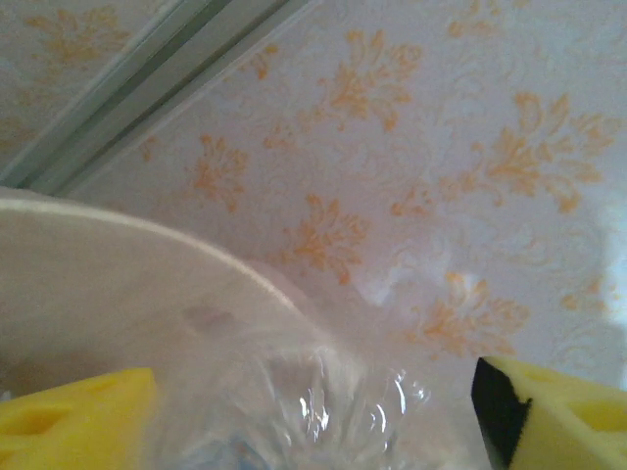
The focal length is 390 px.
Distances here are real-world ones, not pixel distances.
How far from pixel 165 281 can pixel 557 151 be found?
181 mm

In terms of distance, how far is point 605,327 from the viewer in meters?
0.178

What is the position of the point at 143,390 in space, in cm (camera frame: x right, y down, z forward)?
(-3.8, 3.6, 8.9)

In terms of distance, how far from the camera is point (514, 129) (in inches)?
7.21

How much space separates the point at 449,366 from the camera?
8.51 inches

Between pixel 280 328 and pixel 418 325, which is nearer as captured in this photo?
pixel 280 328

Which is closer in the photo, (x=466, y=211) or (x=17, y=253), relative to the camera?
(x=17, y=253)

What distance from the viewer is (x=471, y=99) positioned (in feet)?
0.622

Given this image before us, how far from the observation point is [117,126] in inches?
11.08

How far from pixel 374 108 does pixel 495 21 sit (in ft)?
0.224

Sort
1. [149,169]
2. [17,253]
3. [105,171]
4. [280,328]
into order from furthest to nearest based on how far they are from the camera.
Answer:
1. [105,171]
2. [149,169]
3. [280,328]
4. [17,253]

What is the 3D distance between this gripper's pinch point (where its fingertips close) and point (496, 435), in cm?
4.2

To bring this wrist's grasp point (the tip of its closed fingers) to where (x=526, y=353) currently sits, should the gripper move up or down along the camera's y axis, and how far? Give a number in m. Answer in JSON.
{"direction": "down", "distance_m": 0.026}

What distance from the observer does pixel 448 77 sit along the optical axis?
0.634 feet

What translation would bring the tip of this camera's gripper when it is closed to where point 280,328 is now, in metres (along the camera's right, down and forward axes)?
(-0.014, 0.008, 0.086)

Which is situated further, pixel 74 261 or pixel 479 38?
pixel 479 38

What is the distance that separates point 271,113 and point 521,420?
21.4 cm

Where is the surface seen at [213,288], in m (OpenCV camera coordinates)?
(-0.038, 0.021, 0.152)

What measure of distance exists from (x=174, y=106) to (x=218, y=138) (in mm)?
40

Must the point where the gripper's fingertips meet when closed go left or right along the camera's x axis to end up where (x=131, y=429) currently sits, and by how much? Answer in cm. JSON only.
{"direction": "left", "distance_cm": 4.0}

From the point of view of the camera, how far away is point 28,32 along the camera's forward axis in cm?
20.2

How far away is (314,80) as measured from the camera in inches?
8.88

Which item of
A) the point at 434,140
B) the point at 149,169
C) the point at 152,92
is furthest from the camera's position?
the point at 149,169

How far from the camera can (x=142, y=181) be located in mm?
309

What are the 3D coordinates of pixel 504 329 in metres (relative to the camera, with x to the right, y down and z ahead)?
(0.102, 0.049, 0.200)

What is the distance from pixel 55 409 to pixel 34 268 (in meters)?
0.055

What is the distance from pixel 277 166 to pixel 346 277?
0.272 ft
